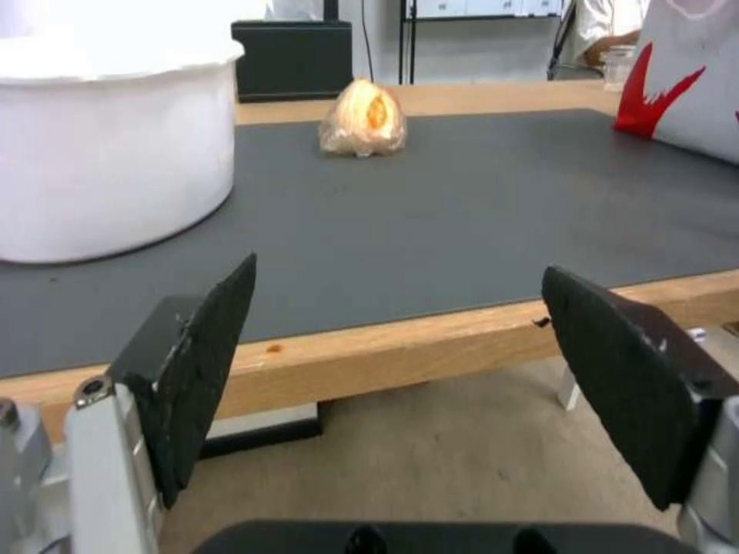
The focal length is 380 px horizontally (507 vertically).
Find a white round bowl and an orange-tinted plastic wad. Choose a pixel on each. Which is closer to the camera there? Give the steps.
White round bowl: pixel (107, 146), depth ≈ 23.8 cm
Orange-tinted plastic wad: pixel (363, 118), depth ≈ 41.8 cm
Depths: 23.8 < 41.8
Answer: white round bowl
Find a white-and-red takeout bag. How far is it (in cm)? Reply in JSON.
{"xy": [684, 84], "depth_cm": 42.5}
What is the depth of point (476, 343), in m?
0.23
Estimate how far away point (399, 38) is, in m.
2.84
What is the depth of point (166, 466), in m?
0.08
